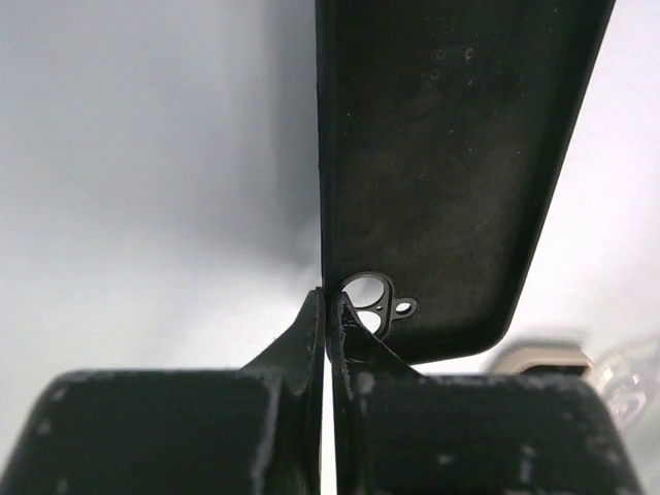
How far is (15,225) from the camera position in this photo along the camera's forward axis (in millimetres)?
119

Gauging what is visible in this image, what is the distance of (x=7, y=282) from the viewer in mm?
128

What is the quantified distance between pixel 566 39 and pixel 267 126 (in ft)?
0.315

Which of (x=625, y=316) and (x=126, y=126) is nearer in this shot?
(x=126, y=126)

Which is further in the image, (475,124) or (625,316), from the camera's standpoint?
(625,316)

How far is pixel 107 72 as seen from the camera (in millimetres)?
105

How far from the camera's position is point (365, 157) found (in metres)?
0.126

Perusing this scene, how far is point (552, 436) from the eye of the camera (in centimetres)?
3.1

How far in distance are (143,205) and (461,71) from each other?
10.6 cm

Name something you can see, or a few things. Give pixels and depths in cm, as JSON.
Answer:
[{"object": "thin black phone case", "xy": [443, 155], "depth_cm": 13.0}]

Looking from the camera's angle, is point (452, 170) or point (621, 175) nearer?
point (452, 170)

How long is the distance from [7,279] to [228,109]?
0.293ft

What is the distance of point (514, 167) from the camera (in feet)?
0.452

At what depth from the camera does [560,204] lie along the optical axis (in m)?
0.184

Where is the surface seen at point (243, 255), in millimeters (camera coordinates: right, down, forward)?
(-33, 2, 148)

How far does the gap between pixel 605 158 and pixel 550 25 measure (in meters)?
0.084

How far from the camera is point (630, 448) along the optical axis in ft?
1.360

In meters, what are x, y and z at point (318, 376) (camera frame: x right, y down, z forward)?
(-0.003, 0.025, 0.078)
